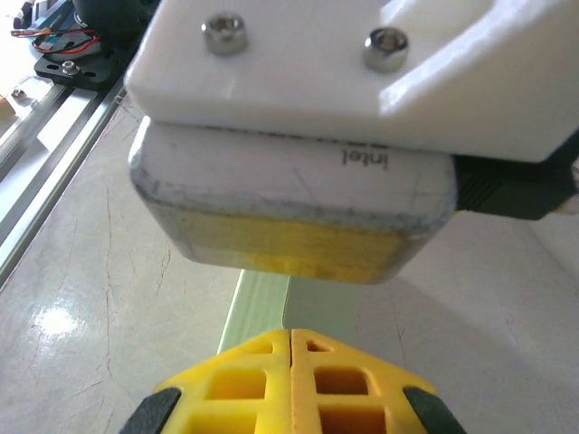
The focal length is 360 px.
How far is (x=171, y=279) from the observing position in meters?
0.235

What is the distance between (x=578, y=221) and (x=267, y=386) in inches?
13.76

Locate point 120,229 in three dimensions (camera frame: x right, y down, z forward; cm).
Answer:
(-11.7, 0.8, 25.1)

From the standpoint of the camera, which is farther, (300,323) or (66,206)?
(66,206)

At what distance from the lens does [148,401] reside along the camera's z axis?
60 mm

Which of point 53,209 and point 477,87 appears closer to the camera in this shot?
point 477,87

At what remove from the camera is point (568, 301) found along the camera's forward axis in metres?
0.258

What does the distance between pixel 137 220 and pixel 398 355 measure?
201 millimetres

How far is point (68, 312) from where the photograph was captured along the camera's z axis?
0.709 ft

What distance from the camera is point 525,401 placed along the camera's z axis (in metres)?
0.216

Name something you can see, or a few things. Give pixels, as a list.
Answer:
- white housing (362,71)

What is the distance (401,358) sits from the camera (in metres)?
0.223

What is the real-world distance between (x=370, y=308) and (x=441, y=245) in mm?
82

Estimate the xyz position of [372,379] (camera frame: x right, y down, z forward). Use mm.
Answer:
(17, 31, 67)

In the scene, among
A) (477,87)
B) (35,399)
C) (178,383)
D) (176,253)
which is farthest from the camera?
(176,253)

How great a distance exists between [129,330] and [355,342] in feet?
0.460

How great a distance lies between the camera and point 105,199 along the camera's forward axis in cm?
26.4

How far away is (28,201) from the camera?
0.256 metres
